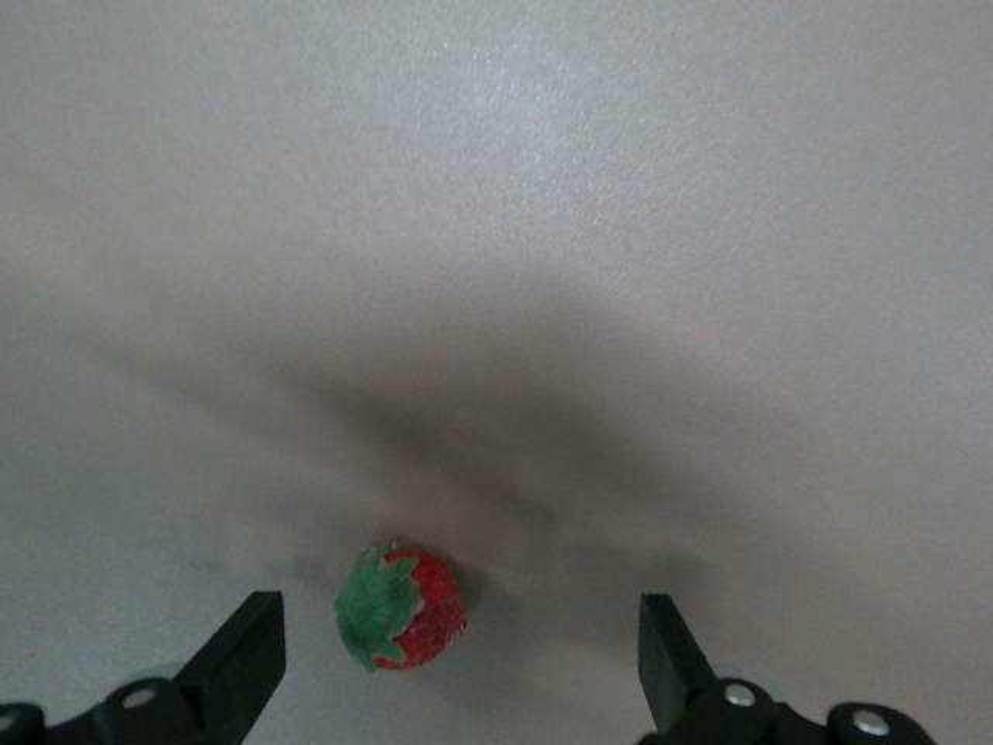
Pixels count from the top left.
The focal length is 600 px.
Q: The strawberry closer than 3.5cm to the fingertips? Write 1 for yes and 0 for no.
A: 1
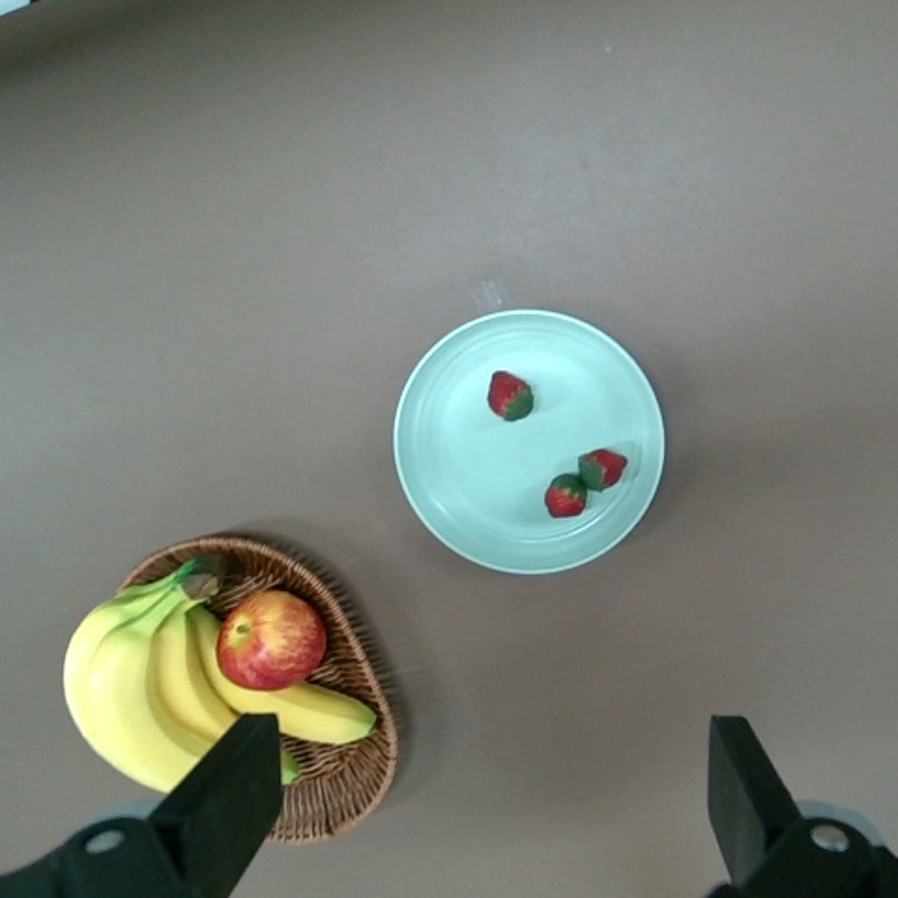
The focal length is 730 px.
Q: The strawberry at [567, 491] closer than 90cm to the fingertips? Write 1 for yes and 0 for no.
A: 1
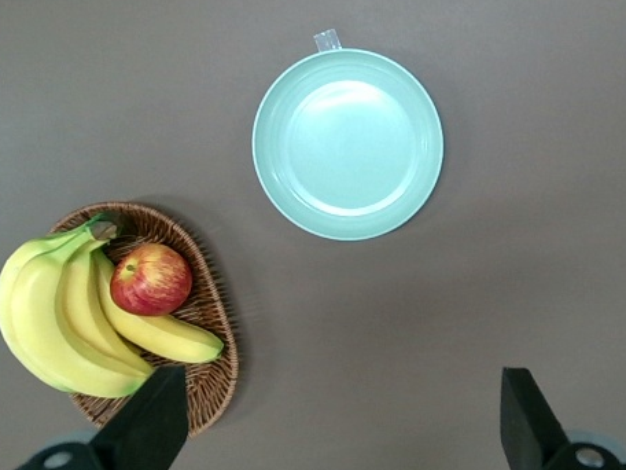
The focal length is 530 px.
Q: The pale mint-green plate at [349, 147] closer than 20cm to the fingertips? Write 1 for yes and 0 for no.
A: 0
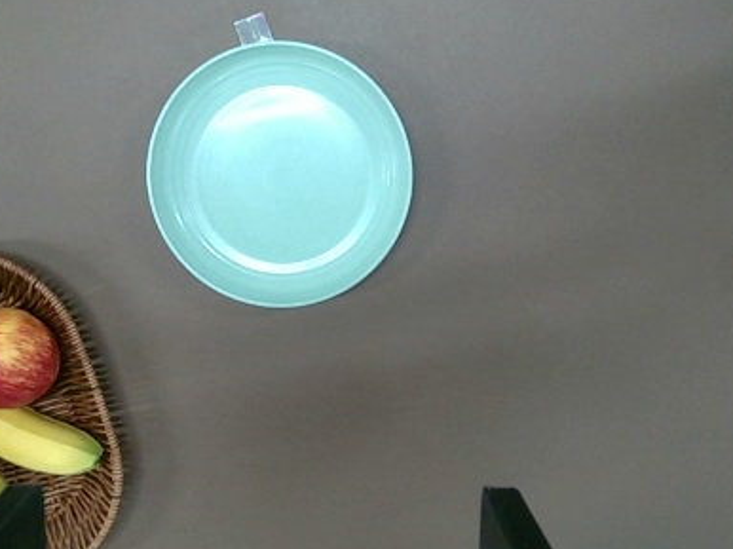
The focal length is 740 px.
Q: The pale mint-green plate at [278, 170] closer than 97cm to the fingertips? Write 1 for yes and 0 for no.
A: 1
